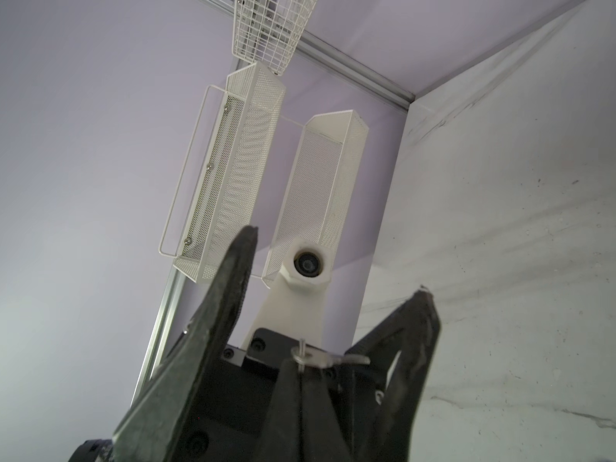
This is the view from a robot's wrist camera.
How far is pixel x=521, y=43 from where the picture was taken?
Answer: Approx. 15.5 in.
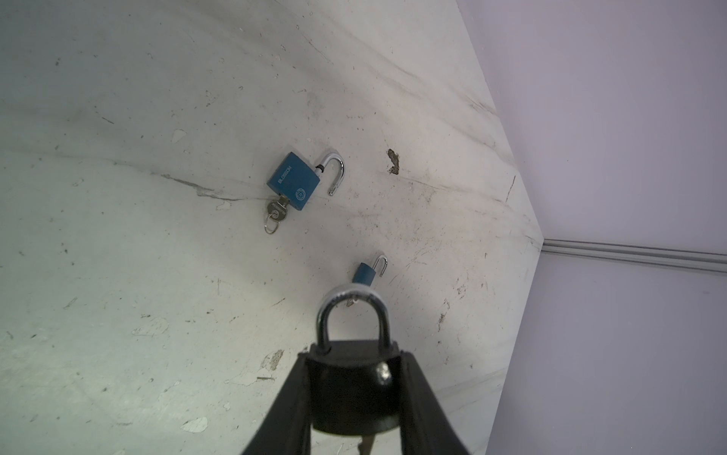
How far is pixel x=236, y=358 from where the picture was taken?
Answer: Approx. 8.6 in.
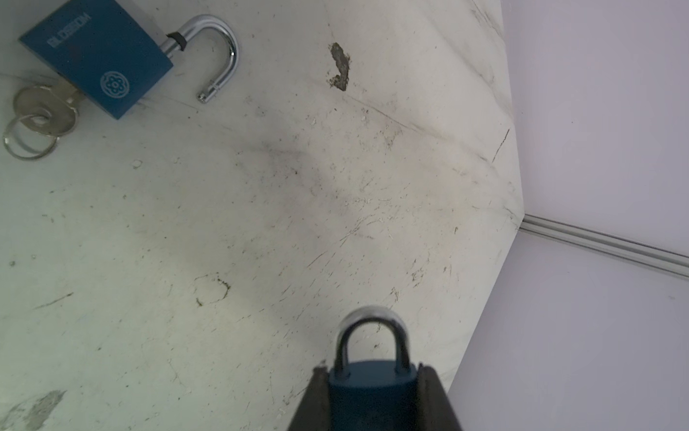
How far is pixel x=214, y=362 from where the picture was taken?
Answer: Approx. 9.2 in.
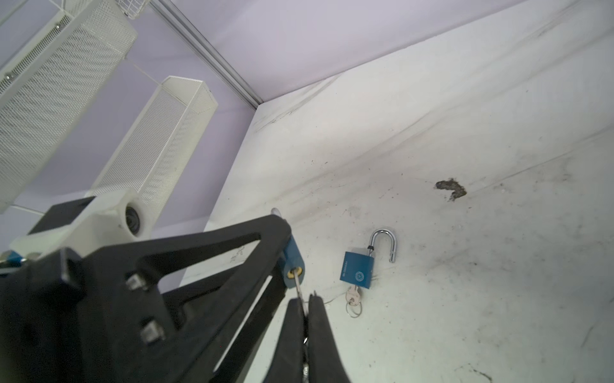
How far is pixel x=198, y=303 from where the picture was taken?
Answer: Approx. 4.4 in.
